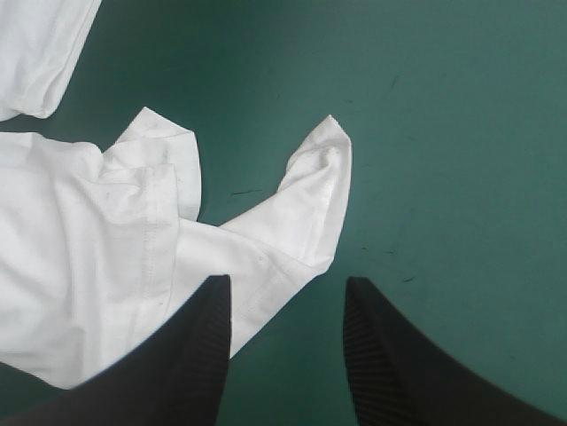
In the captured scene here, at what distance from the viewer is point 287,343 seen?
0.316 metres

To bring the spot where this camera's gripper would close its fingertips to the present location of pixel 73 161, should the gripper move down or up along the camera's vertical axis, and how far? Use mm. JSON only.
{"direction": "up", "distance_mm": 53}

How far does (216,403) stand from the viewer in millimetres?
103

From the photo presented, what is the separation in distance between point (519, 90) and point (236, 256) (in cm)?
24.6

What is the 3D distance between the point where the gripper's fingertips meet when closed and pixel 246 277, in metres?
0.196

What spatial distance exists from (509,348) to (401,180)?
0.460 ft

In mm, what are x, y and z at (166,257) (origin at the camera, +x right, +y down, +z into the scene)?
(-79, 45, 302)

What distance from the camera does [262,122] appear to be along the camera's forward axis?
0.333 m

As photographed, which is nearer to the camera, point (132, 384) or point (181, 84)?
point (132, 384)

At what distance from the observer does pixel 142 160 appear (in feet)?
1.058

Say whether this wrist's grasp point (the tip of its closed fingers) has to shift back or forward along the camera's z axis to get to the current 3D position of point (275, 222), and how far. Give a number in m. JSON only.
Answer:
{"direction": "forward", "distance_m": 0.193}

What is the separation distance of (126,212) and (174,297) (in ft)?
0.226

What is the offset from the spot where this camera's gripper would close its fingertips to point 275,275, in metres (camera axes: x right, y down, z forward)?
(-0.007, 0.027, 0.190)

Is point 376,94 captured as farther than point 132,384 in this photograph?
Yes

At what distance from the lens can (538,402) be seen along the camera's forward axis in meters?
0.309

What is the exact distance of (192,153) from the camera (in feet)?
1.072

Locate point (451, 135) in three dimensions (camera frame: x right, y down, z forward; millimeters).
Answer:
(127, -43, 331)

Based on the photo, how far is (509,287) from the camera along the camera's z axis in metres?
0.319

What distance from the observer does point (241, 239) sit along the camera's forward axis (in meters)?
0.313

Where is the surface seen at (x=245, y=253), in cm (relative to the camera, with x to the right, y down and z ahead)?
(-2.6, 4.4, 31.5)

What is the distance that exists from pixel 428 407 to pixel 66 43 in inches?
14.44

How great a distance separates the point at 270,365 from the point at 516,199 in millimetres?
217

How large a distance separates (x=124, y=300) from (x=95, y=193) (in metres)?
0.075

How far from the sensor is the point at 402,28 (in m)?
0.340
